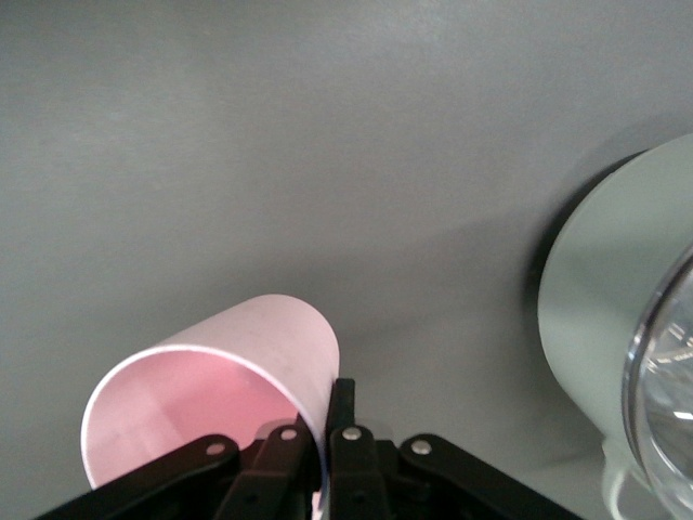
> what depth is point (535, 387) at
0.376 meters
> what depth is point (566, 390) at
0.342 meters
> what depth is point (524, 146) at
0.319 meters
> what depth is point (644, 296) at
0.224 meters
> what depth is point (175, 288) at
0.348 meters
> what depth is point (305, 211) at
0.331 meters
